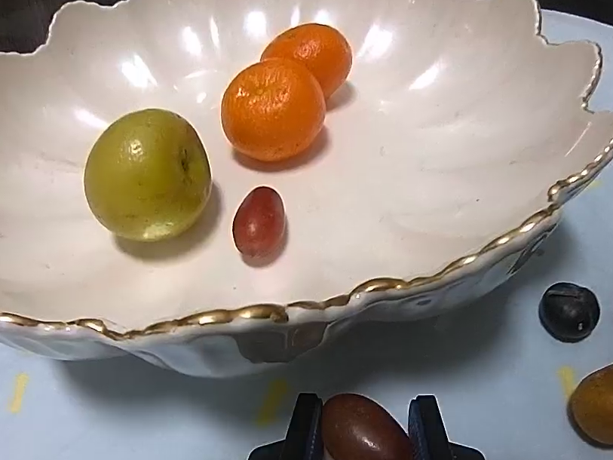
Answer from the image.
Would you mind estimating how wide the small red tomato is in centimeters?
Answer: 1.8 cm
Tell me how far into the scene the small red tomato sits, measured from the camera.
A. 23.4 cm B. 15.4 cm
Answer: B.
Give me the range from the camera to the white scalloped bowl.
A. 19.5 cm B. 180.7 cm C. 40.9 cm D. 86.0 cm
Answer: A.
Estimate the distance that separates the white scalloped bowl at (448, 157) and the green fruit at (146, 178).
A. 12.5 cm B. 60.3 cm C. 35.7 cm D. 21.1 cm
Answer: A.
